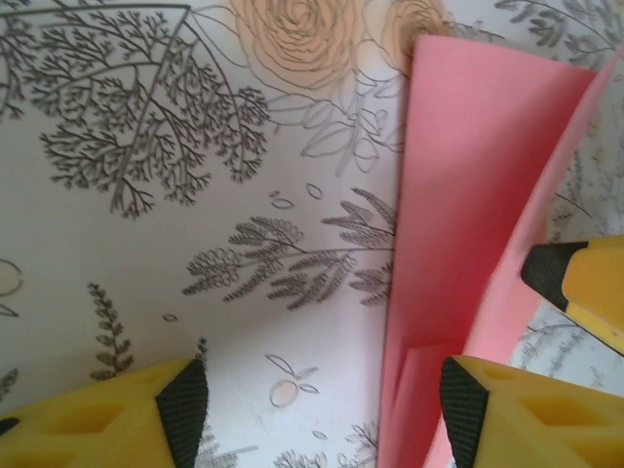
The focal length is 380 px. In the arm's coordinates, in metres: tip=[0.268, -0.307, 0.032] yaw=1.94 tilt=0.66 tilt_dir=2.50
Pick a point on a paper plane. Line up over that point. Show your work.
Paper plane: at (468, 185)
Where the gripper would land: (289, 350)
Gap right in the picture ≈ 0.071 m
Gap up in the picture ≈ 0.045 m
Picture right, in the arm's axes = (cos(yaw), sin(yaw)) = (cos(1.94), sin(1.94)) = (-0.361, 0.933)
Picture up, in the arm's axes = (-sin(yaw), cos(yaw)) = (-0.933, -0.361)
Move = gap right × picture right + gap up × picture up = 0.071 × (-0.361, 0.933) + 0.045 × (-0.933, -0.361) = (-0.068, 0.050) m
Target = tip + move = (0.268, -0.307) + (-0.068, 0.050) = (0.200, -0.257) m
Length of the move = √((-0.068)² + 0.050²) = 0.084 m
Lined up before the move (within 0.02 m)? 0.084 ≥ 0.02, so no
